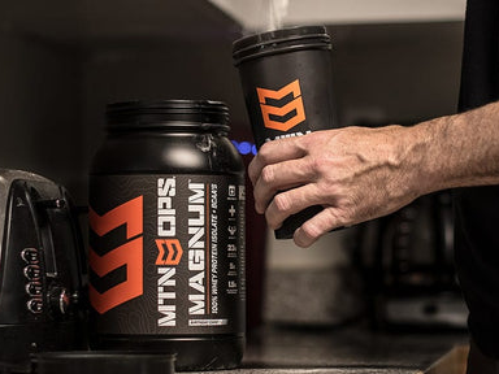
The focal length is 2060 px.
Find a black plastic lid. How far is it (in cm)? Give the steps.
Location: (168, 114)
Edge pixels: (107, 114), (229, 114)
Apparent span = 229 - 107 = 122 px
Real span: about 12.3 cm
Distance = focal length * real span / apparent span = 2060 * 12.3 / 122 = 207.7 cm
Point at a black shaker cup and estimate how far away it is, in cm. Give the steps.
Location: (287, 91)
Edge pixels: (282, 30), (290, 236)
Apparent span = sqrt((290 - 282)^2 + (236 - 30)^2) = 206 px
Real span: about 19.5 cm
Distance = focal length * real span / apparent span = 2060 * 19.5 / 206 = 195.0 cm
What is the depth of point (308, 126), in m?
1.933
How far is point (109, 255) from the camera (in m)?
2.063
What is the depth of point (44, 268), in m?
2.007
